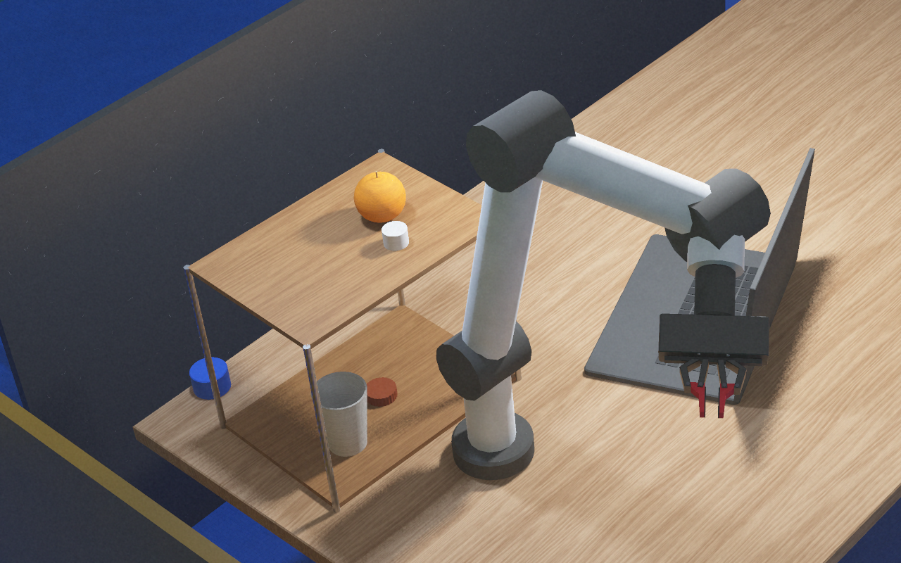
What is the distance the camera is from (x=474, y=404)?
2.46 m

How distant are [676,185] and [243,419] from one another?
32.80 inches

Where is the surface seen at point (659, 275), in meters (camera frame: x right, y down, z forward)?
(0.332, -0.010, 2.819)

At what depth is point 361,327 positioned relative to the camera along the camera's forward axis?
2802 millimetres

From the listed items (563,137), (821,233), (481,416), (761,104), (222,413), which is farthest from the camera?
(761,104)

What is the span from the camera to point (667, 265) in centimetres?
283.6

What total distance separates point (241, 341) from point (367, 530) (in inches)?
34.12

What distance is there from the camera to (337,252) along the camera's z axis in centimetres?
245.6

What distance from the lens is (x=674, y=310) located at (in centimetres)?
274.9

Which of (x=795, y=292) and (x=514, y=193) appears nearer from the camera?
(x=514, y=193)

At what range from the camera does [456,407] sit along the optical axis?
262.4 centimetres

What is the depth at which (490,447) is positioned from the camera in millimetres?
2501

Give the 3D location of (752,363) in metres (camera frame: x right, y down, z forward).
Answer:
(0.361, 0.098, 2.116)

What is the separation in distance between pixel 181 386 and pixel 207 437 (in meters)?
0.55

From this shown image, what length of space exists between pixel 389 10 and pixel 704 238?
1.21m

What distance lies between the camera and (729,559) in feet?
7.73

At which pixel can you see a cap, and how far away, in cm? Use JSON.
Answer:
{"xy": [381, 391], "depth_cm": 264.3}

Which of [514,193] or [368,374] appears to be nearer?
[514,193]
